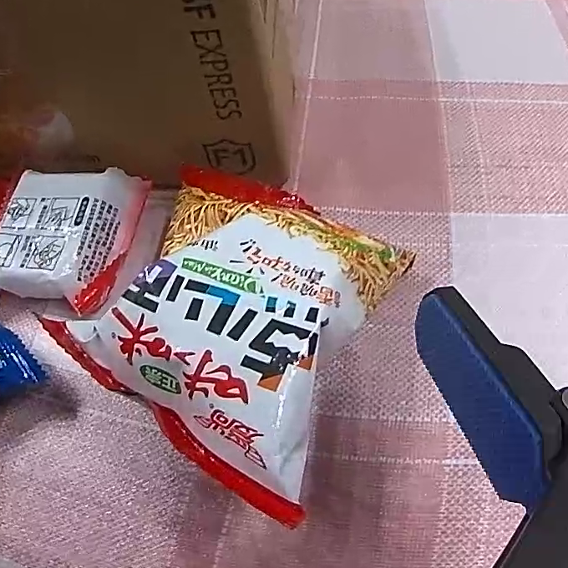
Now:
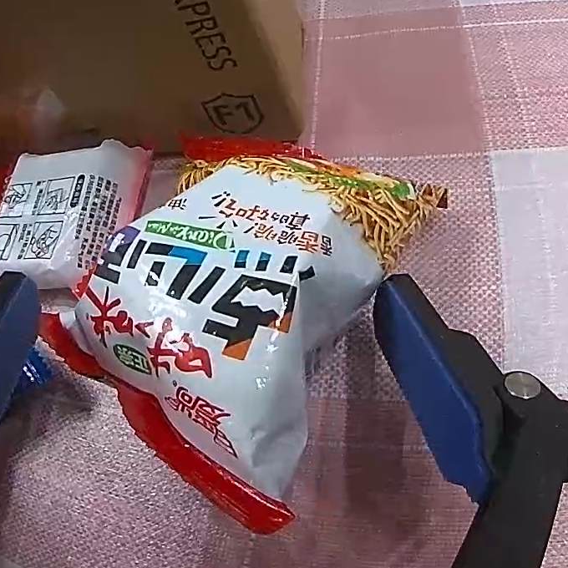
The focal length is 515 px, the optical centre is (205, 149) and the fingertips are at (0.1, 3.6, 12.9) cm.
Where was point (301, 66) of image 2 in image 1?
[291, 120]
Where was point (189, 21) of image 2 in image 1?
[207, 74]
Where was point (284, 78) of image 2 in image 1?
[280, 132]
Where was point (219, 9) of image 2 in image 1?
[236, 68]
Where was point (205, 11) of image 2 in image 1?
[224, 68]
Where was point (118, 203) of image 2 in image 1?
[116, 226]
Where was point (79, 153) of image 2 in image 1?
[84, 176]
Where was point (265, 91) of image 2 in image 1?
[262, 141]
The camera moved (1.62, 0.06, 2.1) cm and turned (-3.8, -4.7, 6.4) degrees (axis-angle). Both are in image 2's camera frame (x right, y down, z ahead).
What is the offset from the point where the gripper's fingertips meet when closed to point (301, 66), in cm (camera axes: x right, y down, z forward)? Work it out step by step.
In image 1: (291, 120)
Lens distortion: small
Without the rotation = (291, 120) rotated by (3.8, 4.7, -6.4) degrees = (330, 73)
Disparity in x = 330 − 301 = 29 px
Pixels from centre = 330 − 205 = 125 px
Depth = (focal length × move right − pixels from centre × move ahead) / disparity = (515 × 1.62 − 125 × 2.1) / 29 = (834.3 − 262.5) / 29 = 571.8 / 29 = 19.7 cm
Right of the camera = (x − centre x) × depth / focal length = (301 − 205) × 19.7 / 515 = 3.7 cm
Down from the camera = (y − centre y) × depth / focal length = (66 − 149) × 19.7 / 515 = -3.2 cm
Offset = (right, down, depth) − fingertips = (3.7, -3.2, 19.7) − (0.1, 3.6, 12.9) = (3.6, -6.8, 6.8) cm
Is that point where the fingertips would close? no
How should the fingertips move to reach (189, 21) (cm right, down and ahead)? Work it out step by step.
In image 1: (207, 74)
Lens distortion: small
Without the rotation = (207, 74) rotated by (3.8, 4.7, -6.4) degrees = (239, 36)
Disparity in x = 239 − 189 = 50 px
Pixels from centre = 239 − 205 = 34 px
Depth = (focal length × move right − pixels from centre × move ahead) / disparity = (515 × 1.62 − 34 × 2.1) / 50 = (834.3 − 71.4) / 50 = 762.9 / 50 = 15.3 cm
Right of the camera = (x − centre x) × depth / focal length = (189 − 205) × 15.3 / 515 = -0.5 cm
Down from the camera = (y − centre y) × depth / focal length = (21 − 149) × 15.3 / 515 = -3.8 cm
Offset = (right, down, depth) − fingertips = (-0.5, -3.8, 15.3) − (0.1, 3.6, 12.9) = (-0.6, -7.4, 2.4) cm
Is that point where the fingertips would close? no
